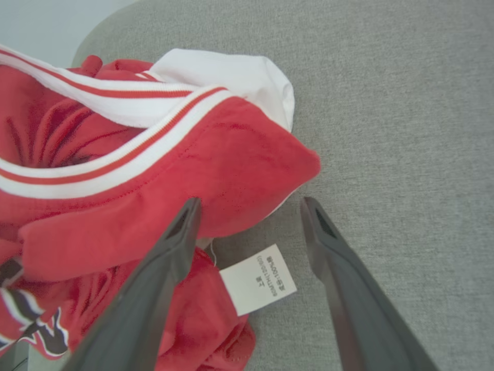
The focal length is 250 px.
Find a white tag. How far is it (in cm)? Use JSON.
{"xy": [257, 279], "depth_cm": 12.1}
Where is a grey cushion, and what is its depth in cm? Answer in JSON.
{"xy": [436, 81], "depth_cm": 14.5}
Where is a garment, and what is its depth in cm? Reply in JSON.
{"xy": [72, 153], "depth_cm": 12.6}
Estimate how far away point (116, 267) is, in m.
0.12
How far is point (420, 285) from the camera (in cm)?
12.2
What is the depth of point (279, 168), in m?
0.10
